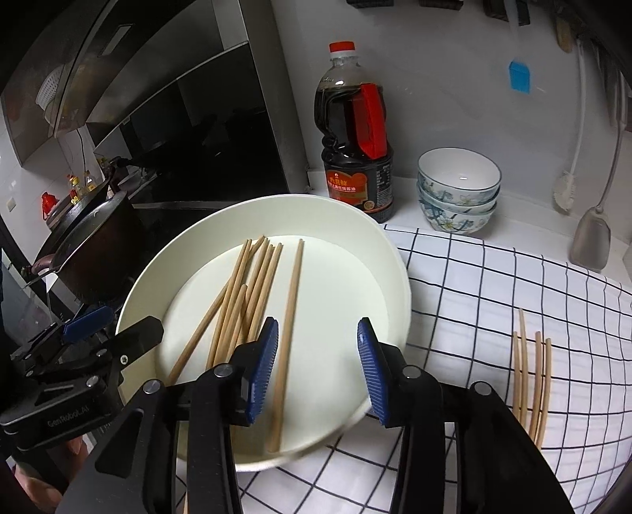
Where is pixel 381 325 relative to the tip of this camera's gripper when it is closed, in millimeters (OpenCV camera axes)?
(57, 14, 82)

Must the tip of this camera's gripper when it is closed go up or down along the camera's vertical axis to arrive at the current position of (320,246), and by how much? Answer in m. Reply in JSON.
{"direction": "up", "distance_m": 0.065}

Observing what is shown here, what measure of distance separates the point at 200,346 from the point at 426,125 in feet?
1.376

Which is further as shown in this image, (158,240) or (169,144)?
(169,144)

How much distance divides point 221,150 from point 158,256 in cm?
23.6

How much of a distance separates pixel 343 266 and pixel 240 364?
198 millimetres

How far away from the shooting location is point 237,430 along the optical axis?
0.163 meters

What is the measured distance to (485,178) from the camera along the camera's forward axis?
0.234 metres

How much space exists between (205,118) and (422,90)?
35.4cm

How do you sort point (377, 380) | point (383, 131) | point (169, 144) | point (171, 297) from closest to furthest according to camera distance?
point (377, 380) < point (383, 131) < point (171, 297) < point (169, 144)

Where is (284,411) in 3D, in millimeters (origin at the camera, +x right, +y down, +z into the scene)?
(-27, 117, 175)

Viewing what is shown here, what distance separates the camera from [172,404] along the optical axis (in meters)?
0.064

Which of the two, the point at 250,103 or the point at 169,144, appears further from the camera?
the point at 169,144

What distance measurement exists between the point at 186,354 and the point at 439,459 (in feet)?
0.805

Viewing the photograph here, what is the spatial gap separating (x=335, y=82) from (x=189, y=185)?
41.7cm

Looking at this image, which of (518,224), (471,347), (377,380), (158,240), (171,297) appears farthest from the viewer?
(158,240)

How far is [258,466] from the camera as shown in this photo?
0.322 feet

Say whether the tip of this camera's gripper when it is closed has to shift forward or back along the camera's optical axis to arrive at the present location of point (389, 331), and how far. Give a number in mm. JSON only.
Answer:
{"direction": "forward", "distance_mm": 67}

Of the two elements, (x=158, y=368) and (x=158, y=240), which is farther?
(x=158, y=240)

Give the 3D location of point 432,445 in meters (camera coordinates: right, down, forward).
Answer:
(0.030, 0.045, 0.045)

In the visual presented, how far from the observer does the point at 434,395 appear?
6.3 centimetres

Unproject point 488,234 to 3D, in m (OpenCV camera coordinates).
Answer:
(0.253, -0.052, 0.294)

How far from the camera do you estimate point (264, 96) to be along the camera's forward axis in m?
0.278

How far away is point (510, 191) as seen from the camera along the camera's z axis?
291 mm

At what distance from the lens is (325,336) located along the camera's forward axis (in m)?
0.218

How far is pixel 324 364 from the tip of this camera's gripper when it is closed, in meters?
0.085

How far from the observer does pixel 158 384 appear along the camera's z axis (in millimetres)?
64
